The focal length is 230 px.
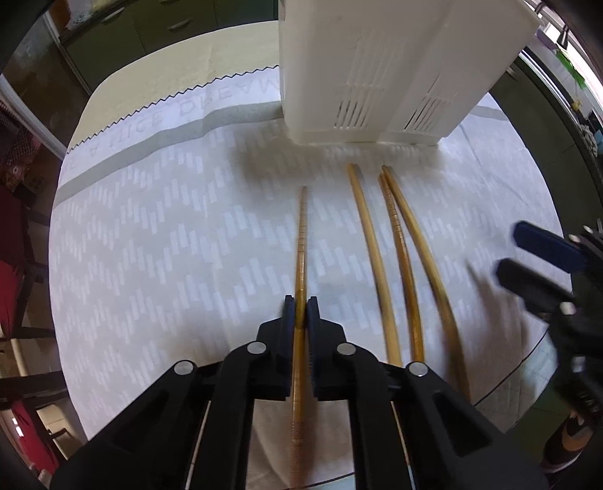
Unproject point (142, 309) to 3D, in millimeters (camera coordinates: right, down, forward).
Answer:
(-99, 40, 118)

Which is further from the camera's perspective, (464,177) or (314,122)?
(464,177)

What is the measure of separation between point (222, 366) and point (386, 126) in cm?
16.3

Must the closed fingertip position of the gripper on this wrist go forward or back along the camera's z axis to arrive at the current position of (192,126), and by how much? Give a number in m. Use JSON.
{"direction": "forward", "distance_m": 0.021}

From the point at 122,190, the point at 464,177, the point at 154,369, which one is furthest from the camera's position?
the point at 464,177

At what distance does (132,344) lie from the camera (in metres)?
0.11

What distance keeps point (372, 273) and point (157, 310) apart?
0.13 m

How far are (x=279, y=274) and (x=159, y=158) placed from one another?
12.6cm

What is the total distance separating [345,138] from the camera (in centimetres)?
14.7

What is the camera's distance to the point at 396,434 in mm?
40

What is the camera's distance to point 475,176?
0.520 feet

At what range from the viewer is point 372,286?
130 millimetres

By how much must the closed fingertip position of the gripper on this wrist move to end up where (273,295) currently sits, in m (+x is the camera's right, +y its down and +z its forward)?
(-0.014, -0.008, -0.005)

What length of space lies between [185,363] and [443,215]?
17.6 centimetres

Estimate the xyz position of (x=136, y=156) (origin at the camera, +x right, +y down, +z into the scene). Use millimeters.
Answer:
(-132, -73, 143)

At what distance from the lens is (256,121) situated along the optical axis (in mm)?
154

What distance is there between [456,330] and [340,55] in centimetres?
17.8

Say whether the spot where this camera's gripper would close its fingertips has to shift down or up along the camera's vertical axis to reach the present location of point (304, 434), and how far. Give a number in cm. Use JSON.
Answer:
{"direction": "down", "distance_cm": 7.8}

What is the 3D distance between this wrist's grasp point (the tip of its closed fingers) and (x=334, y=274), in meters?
0.03

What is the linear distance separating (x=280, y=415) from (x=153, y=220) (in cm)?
14.6

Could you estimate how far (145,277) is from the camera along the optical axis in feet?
0.40

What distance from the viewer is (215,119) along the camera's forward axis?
154 mm

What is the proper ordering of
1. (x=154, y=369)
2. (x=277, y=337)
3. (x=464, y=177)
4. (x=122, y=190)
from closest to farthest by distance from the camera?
(x=277, y=337) → (x=154, y=369) → (x=122, y=190) → (x=464, y=177)

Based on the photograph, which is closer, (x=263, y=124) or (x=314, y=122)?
(x=314, y=122)

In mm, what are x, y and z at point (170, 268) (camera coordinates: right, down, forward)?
(-78, 13, 125)

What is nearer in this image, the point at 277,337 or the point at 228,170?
the point at 277,337

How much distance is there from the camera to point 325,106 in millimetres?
113
